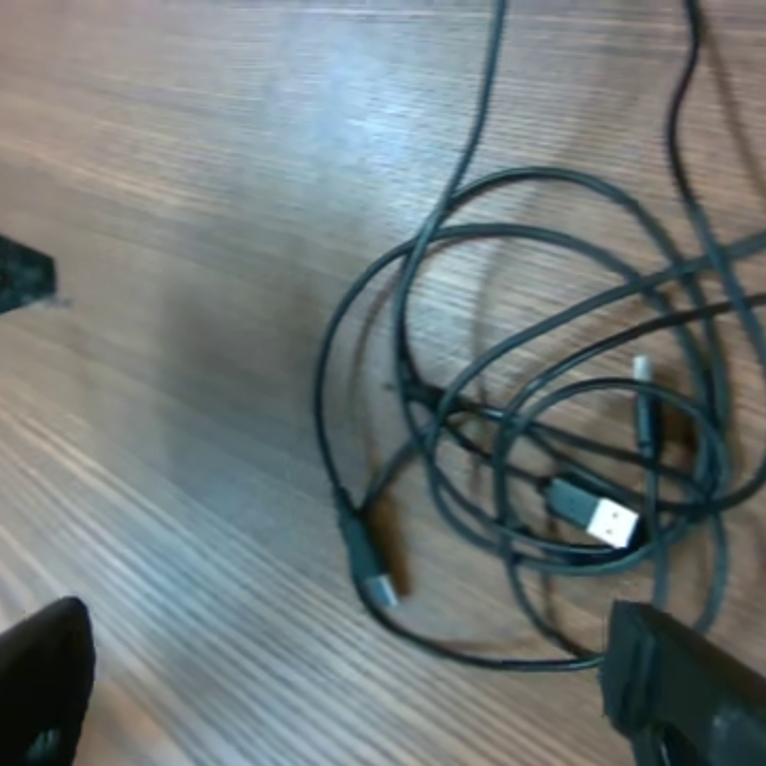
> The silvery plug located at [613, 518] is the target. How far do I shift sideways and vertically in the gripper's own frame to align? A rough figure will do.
It's 0.08 m to the right and 0.06 m down in the gripper's frame.
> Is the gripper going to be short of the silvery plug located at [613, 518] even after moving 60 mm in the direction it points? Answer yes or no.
Yes
